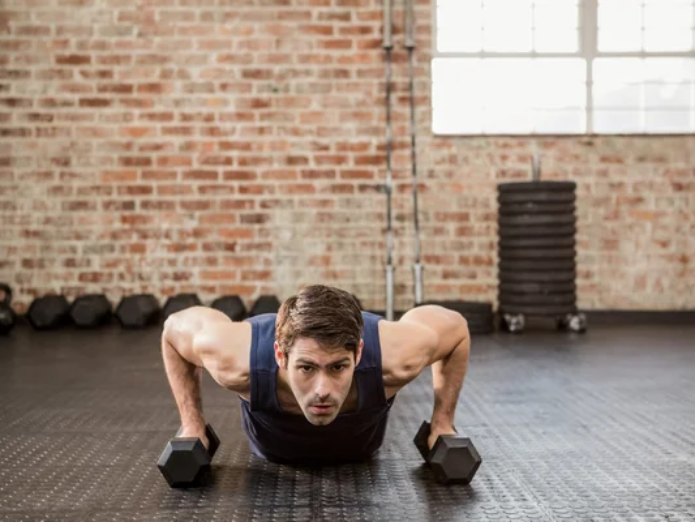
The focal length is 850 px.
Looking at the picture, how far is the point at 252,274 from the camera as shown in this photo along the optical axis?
552 cm

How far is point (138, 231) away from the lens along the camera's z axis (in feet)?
18.0

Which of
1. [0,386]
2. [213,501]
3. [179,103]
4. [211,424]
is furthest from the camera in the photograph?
[179,103]

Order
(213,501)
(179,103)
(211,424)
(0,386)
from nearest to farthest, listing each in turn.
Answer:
(213,501) < (211,424) < (0,386) < (179,103)

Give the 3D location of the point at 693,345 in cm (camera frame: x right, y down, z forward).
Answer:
(181, 44, 448)

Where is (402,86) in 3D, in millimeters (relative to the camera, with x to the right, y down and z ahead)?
(352, -1121, 5498)

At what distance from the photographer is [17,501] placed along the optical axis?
193 centimetres

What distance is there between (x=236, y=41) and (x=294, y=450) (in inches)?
152

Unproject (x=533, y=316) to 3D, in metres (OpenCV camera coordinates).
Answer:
(1.10, 0.33, 5.04)

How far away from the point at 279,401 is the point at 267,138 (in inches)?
146

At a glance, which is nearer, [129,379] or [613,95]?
[129,379]

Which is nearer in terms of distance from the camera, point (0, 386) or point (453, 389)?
point (453, 389)

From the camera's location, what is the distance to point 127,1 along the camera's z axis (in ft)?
17.9

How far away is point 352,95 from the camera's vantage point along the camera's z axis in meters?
5.50

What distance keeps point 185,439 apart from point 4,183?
3946 millimetres

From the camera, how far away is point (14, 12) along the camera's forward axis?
5.42 metres

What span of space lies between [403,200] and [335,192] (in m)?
0.44

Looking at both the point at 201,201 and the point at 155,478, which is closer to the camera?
the point at 155,478

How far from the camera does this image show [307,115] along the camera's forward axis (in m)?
5.50

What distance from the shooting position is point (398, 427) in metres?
2.66

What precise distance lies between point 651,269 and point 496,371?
7.47 feet

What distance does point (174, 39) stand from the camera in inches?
215

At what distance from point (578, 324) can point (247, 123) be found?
241cm
